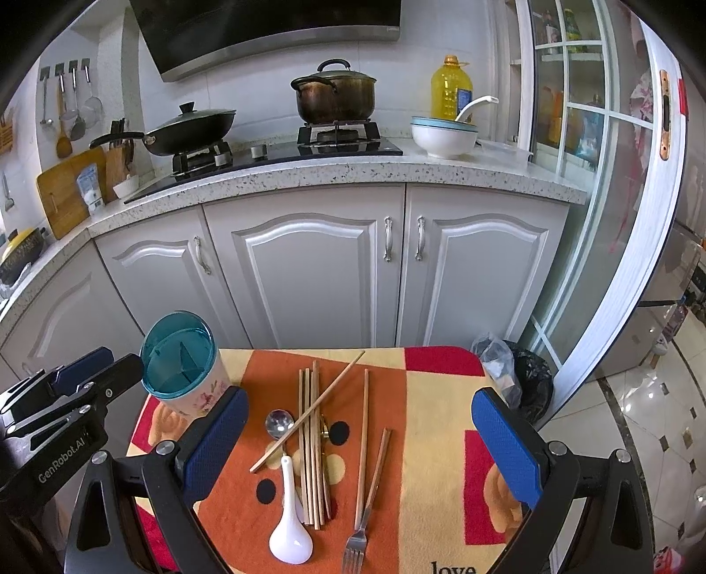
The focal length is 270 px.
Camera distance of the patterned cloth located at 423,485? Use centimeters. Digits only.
27.5

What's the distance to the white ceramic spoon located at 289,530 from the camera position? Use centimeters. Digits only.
23.1

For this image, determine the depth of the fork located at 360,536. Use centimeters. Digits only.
23.0

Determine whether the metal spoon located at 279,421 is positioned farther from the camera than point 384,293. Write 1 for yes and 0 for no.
0

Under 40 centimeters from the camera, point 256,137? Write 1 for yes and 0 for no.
0

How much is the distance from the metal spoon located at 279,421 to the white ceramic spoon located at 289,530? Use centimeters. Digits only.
14.7

